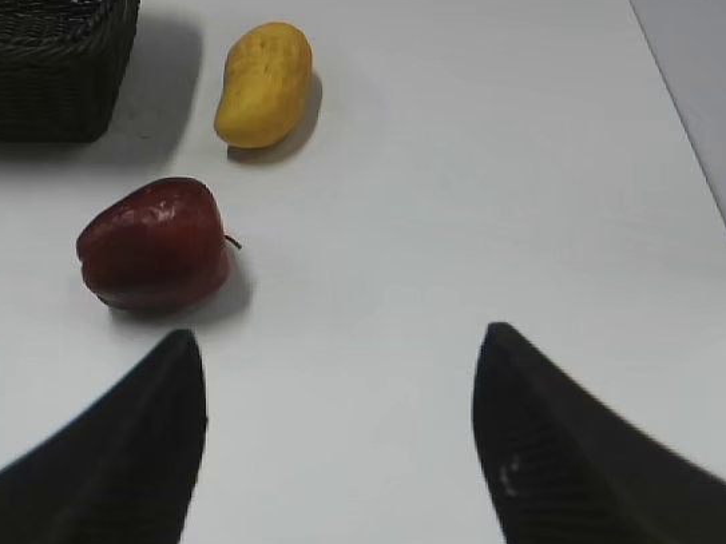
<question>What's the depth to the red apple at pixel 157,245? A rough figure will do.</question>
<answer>around 0.34 metres</answer>
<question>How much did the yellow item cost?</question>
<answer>Can't tell from the photo.</answer>
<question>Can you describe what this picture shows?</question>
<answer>A dark red apple, a yellow mango-like fruit and part of a dark woven container sit on a white surface, with two blurry dark gripper fingers at the bottom of the view.</answer>
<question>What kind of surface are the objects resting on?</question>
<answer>They are resting on a plain white surface.</answer>
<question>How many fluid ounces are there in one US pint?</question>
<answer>There are 16 fluid ounces in one US pint.</answer>
